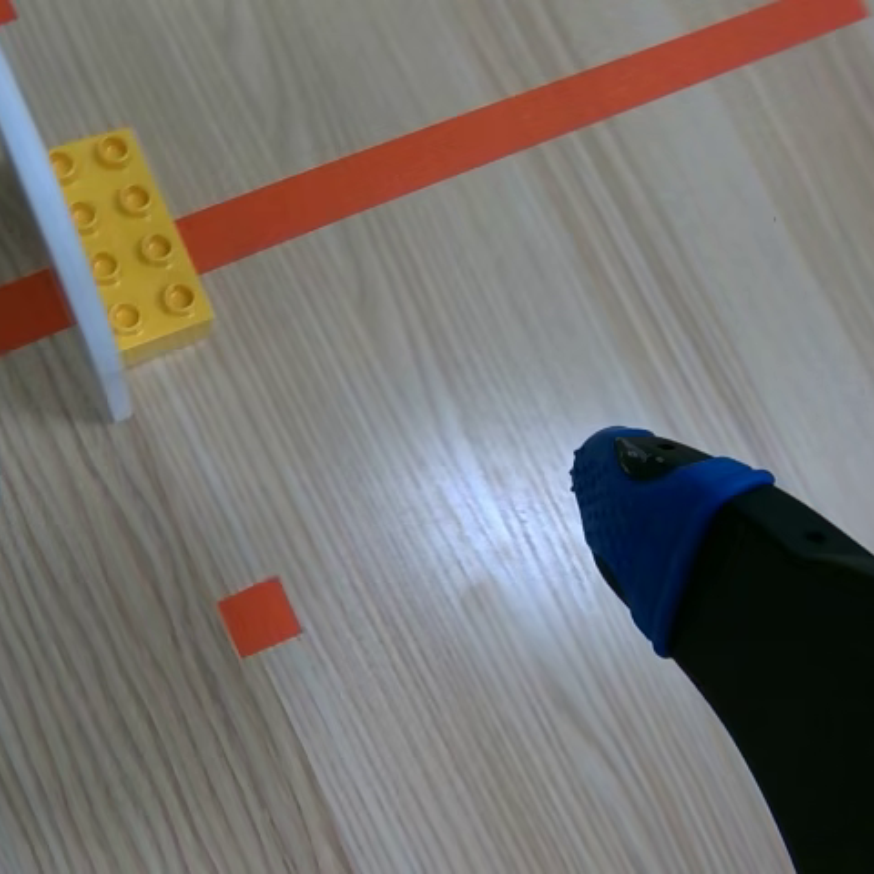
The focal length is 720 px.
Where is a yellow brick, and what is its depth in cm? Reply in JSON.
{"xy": [135, 239], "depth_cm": 20.5}
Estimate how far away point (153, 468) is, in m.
0.22
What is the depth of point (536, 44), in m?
0.27
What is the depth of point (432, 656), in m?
0.23
